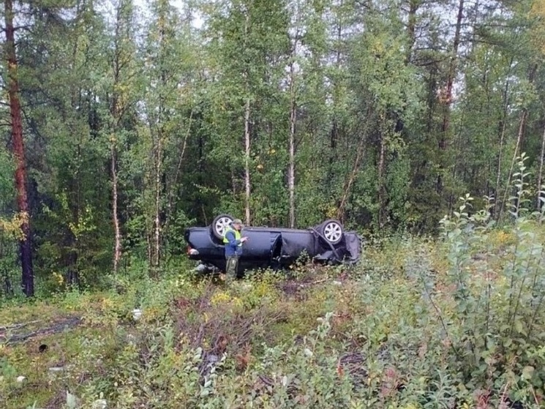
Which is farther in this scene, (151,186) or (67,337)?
(151,186)

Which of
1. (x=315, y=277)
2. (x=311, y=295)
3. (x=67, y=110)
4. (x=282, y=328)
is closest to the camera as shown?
(x=282, y=328)

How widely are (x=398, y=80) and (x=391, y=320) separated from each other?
11979 mm

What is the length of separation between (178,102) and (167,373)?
11631 mm

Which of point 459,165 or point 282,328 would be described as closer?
point 282,328

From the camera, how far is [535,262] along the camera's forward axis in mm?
2862

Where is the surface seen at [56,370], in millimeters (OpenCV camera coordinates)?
(-2305, 1774, 4654)

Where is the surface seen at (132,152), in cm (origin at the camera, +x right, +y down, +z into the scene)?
(-488, -182, 1522)

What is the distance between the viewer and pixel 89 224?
16959 millimetres

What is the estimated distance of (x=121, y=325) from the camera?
6189 millimetres

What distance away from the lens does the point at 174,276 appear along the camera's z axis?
33.4 feet

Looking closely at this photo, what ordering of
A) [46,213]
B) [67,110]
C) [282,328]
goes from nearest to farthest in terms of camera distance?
[282,328]
[67,110]
[46,213]

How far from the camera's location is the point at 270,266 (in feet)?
32.0

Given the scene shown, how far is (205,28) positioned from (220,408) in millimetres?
14246

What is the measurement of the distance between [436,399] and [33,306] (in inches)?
347

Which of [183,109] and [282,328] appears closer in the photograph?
[282,328]

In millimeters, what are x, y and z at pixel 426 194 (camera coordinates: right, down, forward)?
(6076, -403, 17135)

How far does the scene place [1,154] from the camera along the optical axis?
39.4ft

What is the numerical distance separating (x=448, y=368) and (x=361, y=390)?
26.7 inches

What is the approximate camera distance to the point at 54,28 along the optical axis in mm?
11958

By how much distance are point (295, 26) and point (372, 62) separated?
9.70 feet

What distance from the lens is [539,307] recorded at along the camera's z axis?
9.56 ft

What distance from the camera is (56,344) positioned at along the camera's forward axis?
5.46 m
